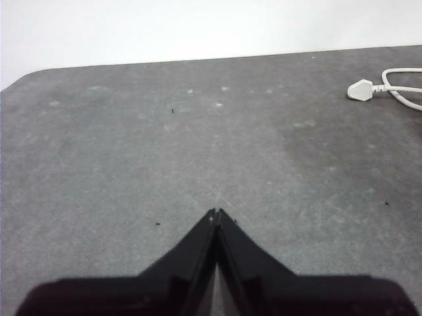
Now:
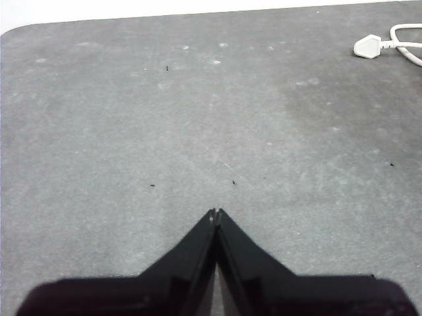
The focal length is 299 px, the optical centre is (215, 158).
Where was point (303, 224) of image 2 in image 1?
[303, 262]
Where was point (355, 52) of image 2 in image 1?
[349, 96]
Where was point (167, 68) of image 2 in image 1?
[172, 110]
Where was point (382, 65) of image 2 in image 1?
[375, 107]
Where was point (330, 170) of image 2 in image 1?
[328, 209]
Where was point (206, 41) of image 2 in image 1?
[209, 85]
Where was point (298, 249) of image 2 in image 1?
hidden
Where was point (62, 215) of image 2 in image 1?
[71, 253]
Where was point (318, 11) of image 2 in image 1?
[313, 57]
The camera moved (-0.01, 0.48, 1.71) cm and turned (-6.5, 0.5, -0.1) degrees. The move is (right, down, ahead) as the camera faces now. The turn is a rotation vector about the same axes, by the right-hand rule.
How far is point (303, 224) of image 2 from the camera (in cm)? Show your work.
Same point in image 1: (303, 262)
Lens distortion: small
Corrected for the turn = (303, 262) rotated by (6.5, -0.5, 0.1) degrees = (297, 225)
Disparity in x = 297 - 303 = -6 px, too small to triangulate
Depth by eye: about 22.9 cm
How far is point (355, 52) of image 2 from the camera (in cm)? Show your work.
Same point in image 1: (349, 96)
Lens distortion: small
Corrected for the turn = (349, 96) rotated by (6.5, -0.5, 0.1) degrees = (350, 60)
Disparity in y = 60 - 52 = 8 px, too small to triangulate
Depth by eye: about 45.5 cm
